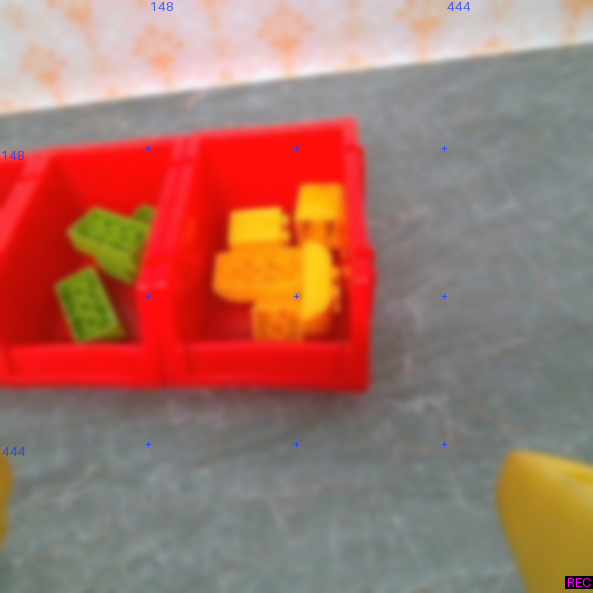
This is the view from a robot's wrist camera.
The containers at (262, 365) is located 7.3 in from the end effector's fingertips.
